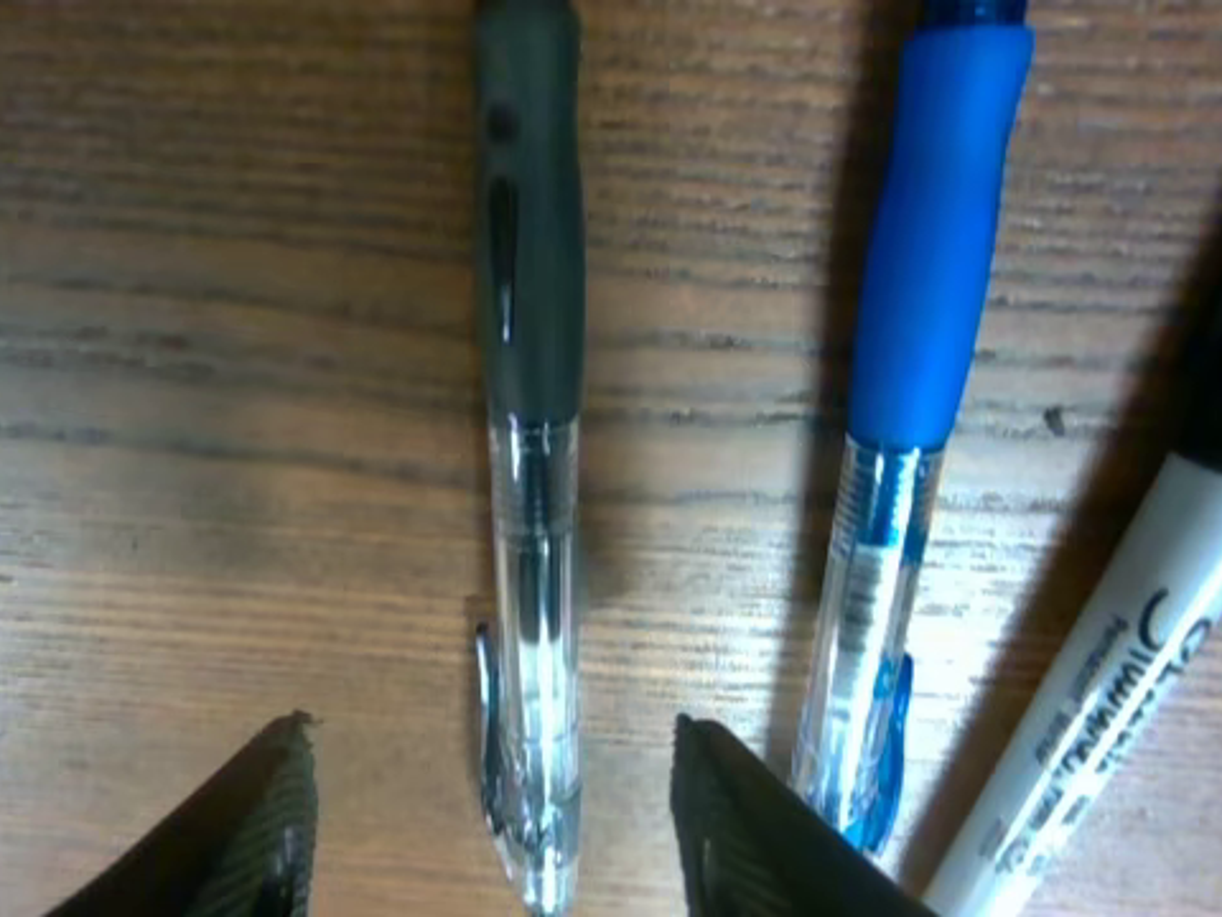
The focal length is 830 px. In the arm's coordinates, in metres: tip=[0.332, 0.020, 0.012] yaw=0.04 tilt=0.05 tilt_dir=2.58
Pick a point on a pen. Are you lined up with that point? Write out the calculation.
Pen: at (968, 52)
Where the gripper would land: (504, 667)
Offset right in the picture: about 0.043 m
Offset up in the picture: about 0.074 m
Picture right, in the arm's axes = (cos(yaw), sin(yaw)) = (cos(0.04), sin(0.04)) = (0.999, 0.040)
Picture up, in the arm's axes = (-sin(yaw), cos(yaw)) = (-0.040, 0.999)
Move = offset right * picture right + offset up * picture up = 0.043 * (0.999, 0.040) + 0.074 * (-0.040, 0.999) = (0.040, 0.076) m
Goal = tip + move = (0.332, 0.020) + (0.040, 0.076) = (0.372, 0.096) m
Length of the move = sqrt(0.040^2 + 0.076^2) = 0.086 m
Lined up (within 0.02 m)? 0.086 >= 0.02, so no
